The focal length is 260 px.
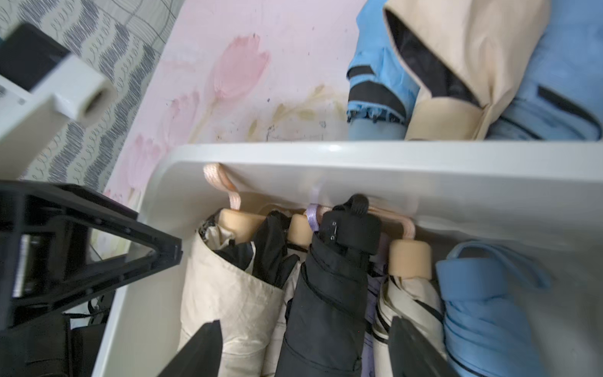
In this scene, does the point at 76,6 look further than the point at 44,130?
Yes

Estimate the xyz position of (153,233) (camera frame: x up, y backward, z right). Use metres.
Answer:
(-0.025, -0.156, -0.090)

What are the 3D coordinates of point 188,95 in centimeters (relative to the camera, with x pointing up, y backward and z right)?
(15.3, -45.0, -19.8)

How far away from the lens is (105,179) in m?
0.564

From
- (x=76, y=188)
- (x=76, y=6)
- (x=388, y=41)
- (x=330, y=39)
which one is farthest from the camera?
(x=76, y=6)

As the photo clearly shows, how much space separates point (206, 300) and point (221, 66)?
1.212 ft

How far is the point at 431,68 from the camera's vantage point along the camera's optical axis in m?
0.173

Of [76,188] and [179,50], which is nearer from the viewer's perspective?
[76,188]

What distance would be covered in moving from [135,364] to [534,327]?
275 millimetres

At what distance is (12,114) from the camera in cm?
13.6

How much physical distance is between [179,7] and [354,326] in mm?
705

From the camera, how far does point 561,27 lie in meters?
0.174

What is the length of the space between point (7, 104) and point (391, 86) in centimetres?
25.0

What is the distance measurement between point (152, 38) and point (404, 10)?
59.7cm

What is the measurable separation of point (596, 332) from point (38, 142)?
364 mm

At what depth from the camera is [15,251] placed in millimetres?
120

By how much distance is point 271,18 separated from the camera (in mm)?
389

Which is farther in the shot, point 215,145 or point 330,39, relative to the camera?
point 330,39

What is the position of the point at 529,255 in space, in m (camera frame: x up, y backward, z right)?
(-0.045, -0.183, 0.163)

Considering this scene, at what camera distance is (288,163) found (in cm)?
12.8

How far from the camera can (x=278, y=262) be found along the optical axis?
0.194 metres

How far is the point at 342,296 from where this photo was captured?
0.535 feet

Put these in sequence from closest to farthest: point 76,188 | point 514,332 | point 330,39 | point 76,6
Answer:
point 514,332, point 76,188, point 330,39, point 76,6
